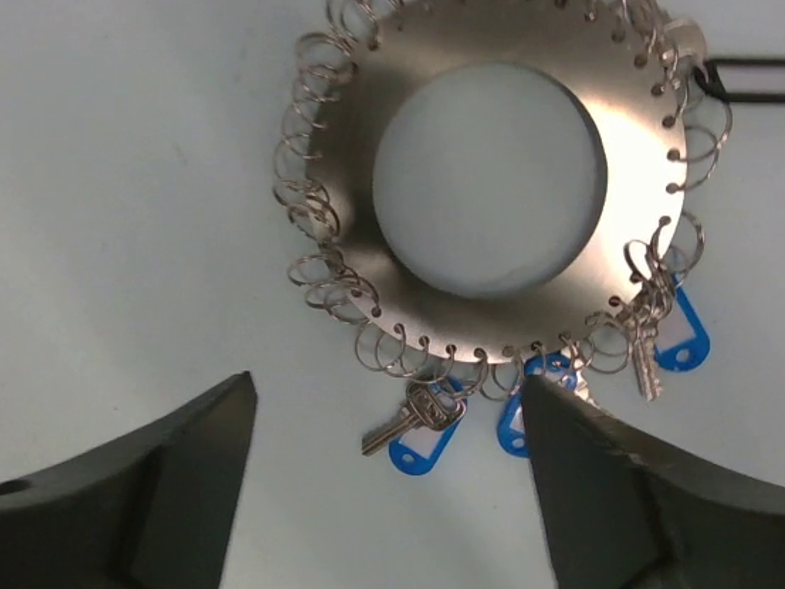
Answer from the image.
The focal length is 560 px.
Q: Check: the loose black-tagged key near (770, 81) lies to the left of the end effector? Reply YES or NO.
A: NO
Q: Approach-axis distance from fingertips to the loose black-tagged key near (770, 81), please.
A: Roughly 11.4 cm.
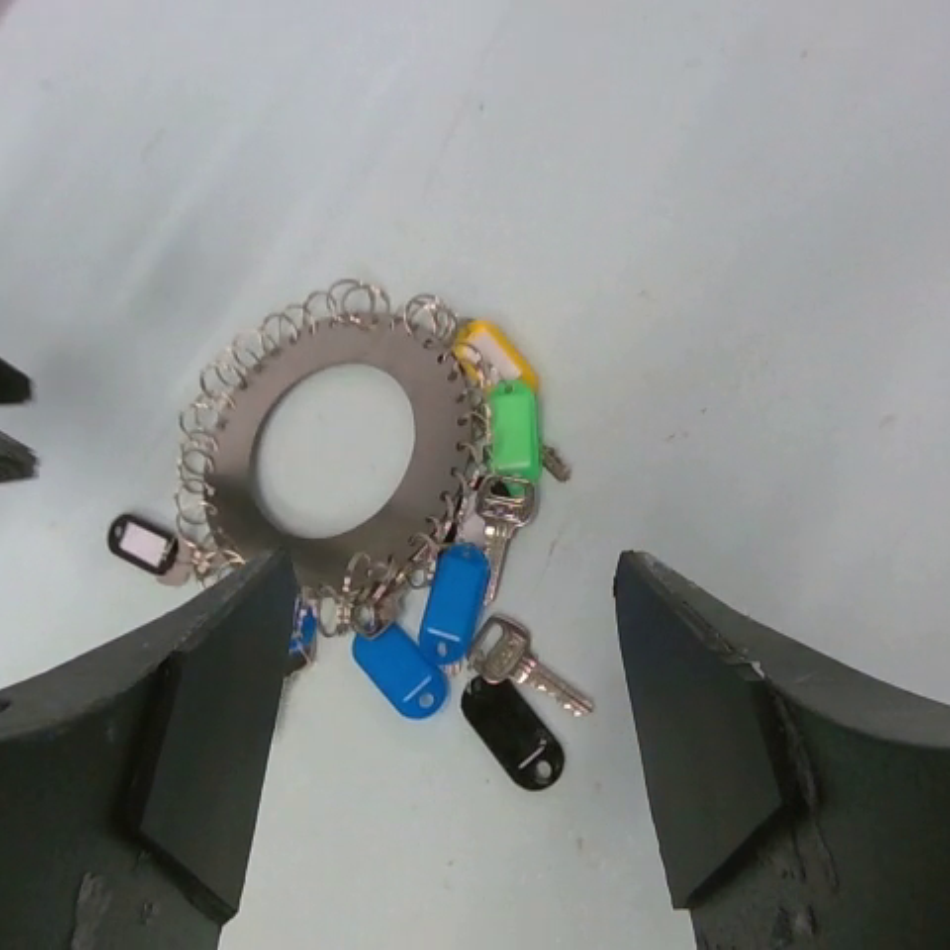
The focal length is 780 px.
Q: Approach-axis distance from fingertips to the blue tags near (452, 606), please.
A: Roughly 7.5 cm.
